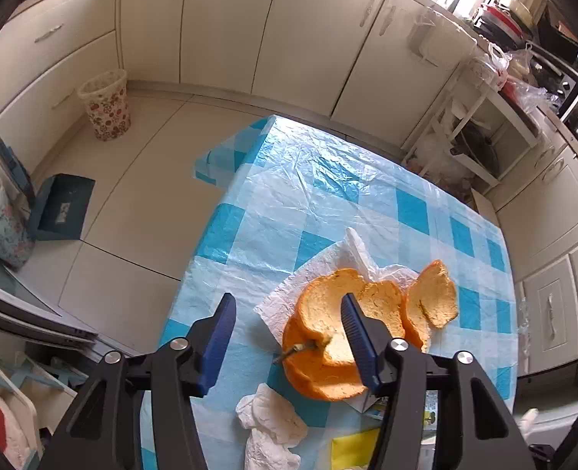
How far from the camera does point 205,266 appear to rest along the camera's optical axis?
179mm

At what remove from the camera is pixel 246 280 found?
7.21 inches

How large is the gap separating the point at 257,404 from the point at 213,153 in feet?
1.32

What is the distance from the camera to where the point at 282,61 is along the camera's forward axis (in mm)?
752

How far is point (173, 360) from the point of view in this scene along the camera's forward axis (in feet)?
0.21

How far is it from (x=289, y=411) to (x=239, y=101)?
112.6cm

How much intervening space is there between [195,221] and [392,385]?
683 millimetres

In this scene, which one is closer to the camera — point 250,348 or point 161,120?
point 250,348

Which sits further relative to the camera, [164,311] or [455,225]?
[164,311]

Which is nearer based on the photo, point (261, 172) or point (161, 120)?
point (261, 172)

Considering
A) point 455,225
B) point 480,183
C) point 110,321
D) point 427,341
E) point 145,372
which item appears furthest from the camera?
point 480,183

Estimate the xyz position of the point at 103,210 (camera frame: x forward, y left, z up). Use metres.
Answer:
(0.589, 0.595, 0.080)

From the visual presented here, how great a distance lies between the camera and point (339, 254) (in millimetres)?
216

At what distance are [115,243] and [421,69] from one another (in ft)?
3.95

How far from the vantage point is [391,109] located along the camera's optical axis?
82.7cm

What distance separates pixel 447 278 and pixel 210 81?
1123 mm

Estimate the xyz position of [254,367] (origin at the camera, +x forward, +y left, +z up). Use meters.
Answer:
(0.153, 0.025, -0.096)

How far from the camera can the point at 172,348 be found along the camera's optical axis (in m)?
0.07

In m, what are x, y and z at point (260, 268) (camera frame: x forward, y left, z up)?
(0.191, 0.023, -0.027)

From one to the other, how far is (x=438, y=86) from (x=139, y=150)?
3.914ft

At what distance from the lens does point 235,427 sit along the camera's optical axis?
0.411 feet

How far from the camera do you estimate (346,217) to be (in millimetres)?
241

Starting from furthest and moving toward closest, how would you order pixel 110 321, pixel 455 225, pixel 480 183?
pixel 480 183 > pixel 110 321 > pixel 455 225
